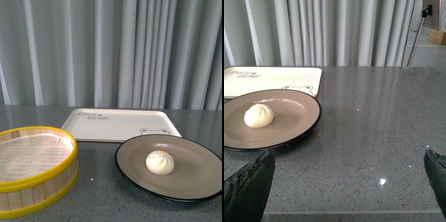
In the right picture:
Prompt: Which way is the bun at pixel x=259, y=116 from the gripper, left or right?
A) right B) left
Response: B)

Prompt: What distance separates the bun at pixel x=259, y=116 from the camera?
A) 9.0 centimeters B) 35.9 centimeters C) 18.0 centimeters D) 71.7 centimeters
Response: B)

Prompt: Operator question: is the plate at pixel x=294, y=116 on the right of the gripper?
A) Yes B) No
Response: B)

